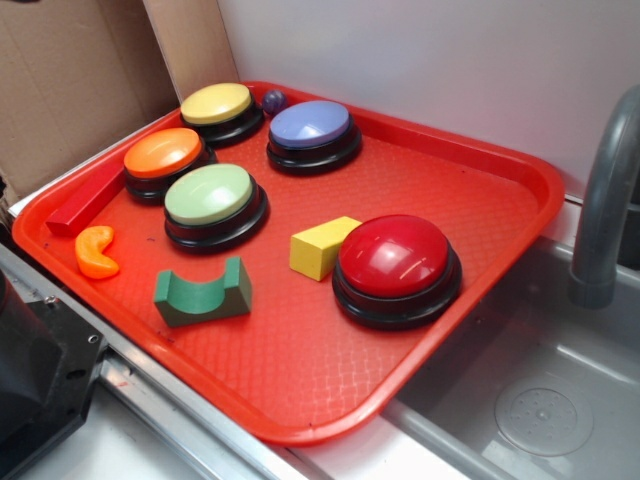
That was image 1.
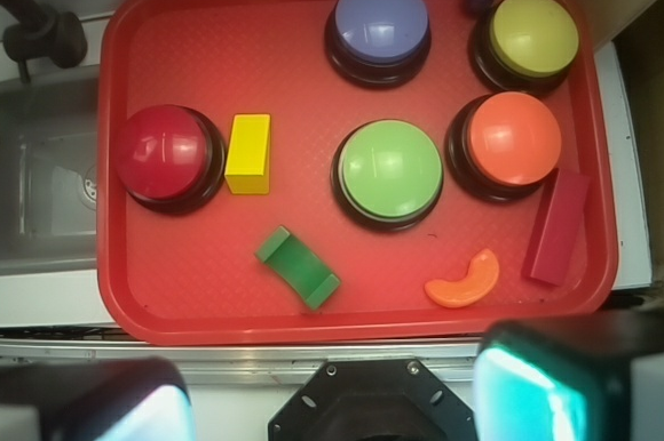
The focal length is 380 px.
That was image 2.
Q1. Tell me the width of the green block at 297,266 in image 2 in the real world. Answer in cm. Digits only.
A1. 2.9

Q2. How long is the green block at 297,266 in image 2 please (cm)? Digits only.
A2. 6.1

